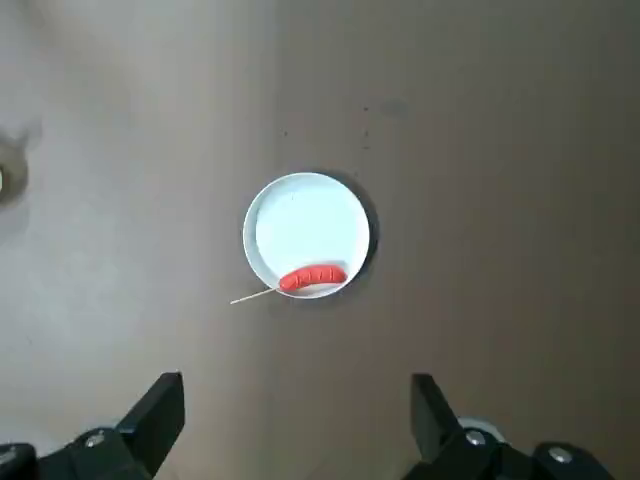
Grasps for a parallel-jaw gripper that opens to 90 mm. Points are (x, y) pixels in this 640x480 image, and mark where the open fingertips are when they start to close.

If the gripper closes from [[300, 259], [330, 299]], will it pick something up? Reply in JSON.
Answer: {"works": true}

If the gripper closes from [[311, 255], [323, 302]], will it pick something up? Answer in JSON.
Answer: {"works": true}

